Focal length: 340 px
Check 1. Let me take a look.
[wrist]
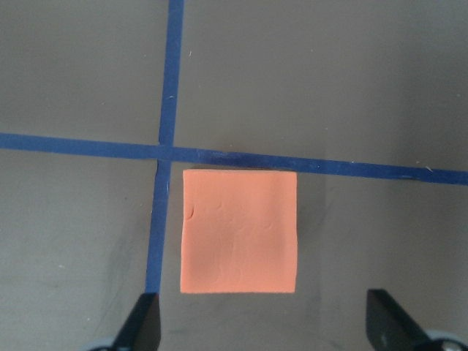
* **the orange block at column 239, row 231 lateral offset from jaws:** Left by 1.0 centimetres
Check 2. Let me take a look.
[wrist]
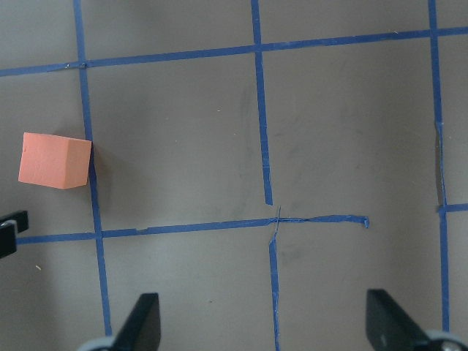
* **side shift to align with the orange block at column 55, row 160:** Left by 23.3 centimetres
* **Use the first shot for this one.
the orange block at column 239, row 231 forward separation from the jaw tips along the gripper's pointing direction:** 1.1 centimetres
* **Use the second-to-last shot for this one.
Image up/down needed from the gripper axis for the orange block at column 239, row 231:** Up
